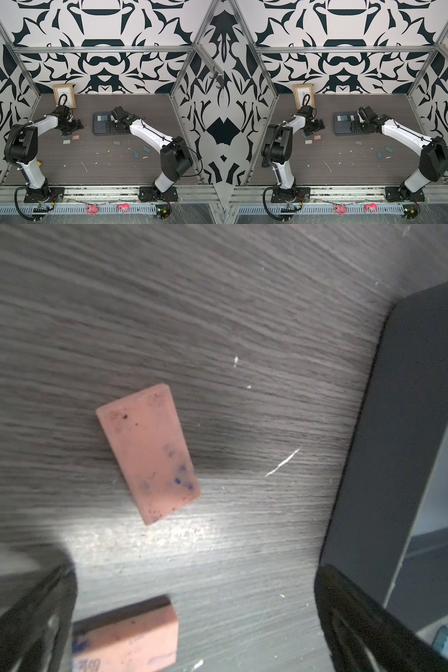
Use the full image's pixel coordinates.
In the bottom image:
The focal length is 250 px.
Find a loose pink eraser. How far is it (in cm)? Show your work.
Location: (147, 452)
Edge pixels: (130, 394), (179, 509)
Size in the image = √((179 − 130)² + (509 − 394)²) = 125 px
Physical size ≈ 4.5 cm
Depth = focal length × physical size / size in the image = 250 × 4.5 / 125 = 9.0 cm
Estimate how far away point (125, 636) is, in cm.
10.6
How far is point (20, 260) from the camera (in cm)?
6.9
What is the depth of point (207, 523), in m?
0.119
